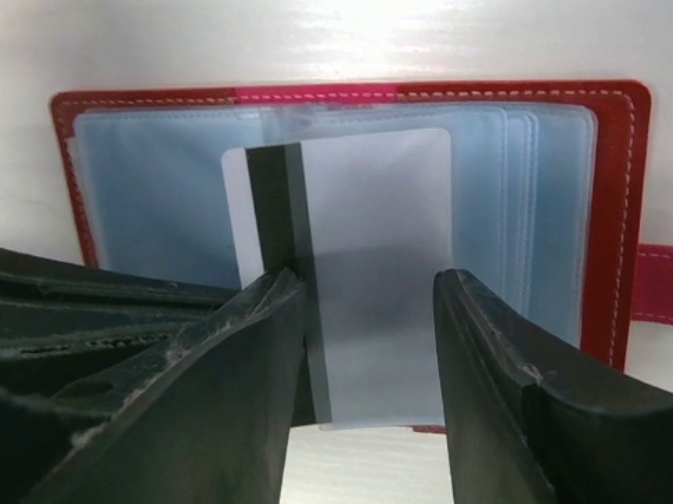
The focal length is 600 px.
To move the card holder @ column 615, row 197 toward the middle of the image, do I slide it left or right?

Left.

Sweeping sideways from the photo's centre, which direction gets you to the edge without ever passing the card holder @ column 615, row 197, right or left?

Left.

